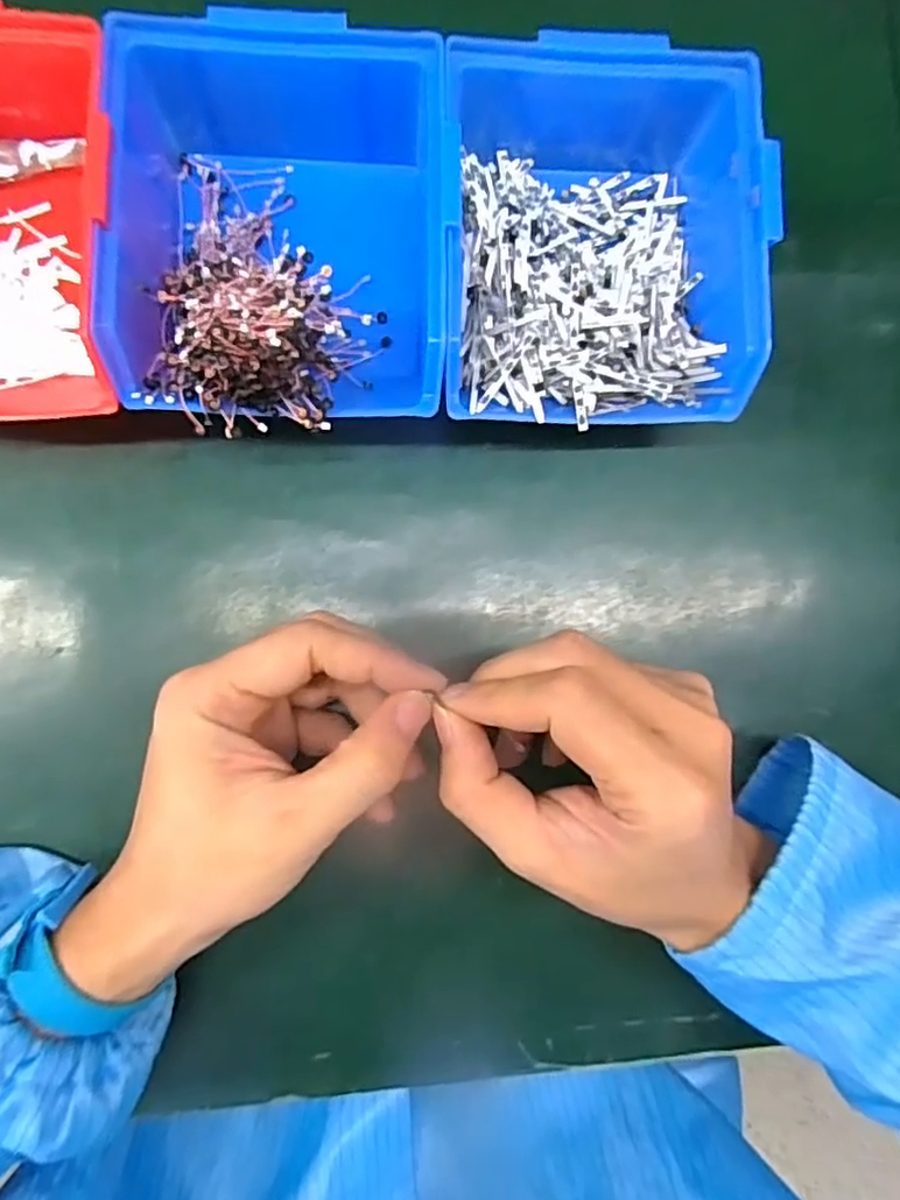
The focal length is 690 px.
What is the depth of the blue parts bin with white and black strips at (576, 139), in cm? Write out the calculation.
Edge pixels: (612, 33), (612, 426)
Actual span ≈ 16.6 cm
Apparent span = 426 - 33 = 393 px
Distance = focal length * actual span / apparent span = 690 * 16.6 / 393 = 29.1 cm
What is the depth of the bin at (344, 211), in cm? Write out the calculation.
Edge pixels: (331, 16), (331, 417)
Actual span ≈ 16.1 cm
Apparent span = 417 - 16 = 401 px
Distance = focal length * actual span / apparent span = 690 * 16.1 / 401 = 27.7 cm
